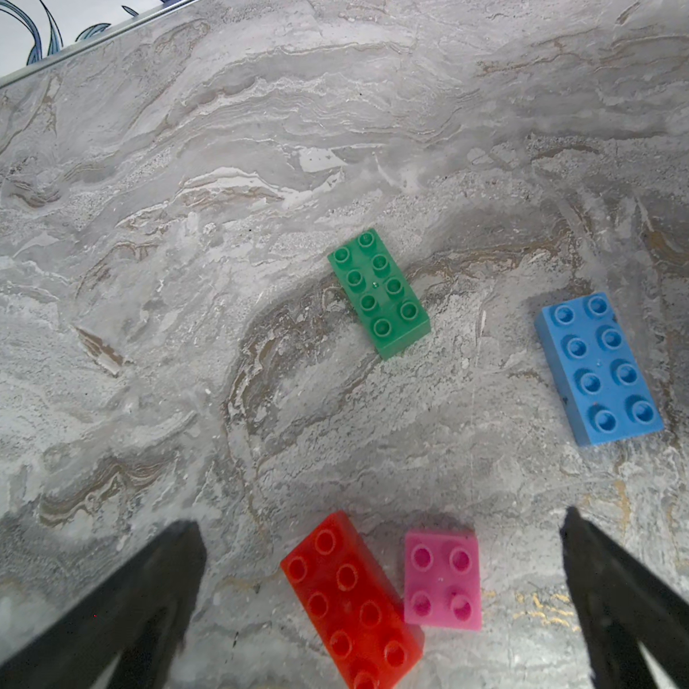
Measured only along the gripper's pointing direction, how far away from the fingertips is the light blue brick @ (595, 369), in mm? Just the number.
90
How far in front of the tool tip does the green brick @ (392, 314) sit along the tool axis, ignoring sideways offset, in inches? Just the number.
4.9
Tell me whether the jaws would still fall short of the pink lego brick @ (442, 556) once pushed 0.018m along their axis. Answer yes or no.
yes
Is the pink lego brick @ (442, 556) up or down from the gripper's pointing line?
down
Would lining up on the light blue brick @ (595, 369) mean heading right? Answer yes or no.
yes
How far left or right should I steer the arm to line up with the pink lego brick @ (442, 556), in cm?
right: 2.6
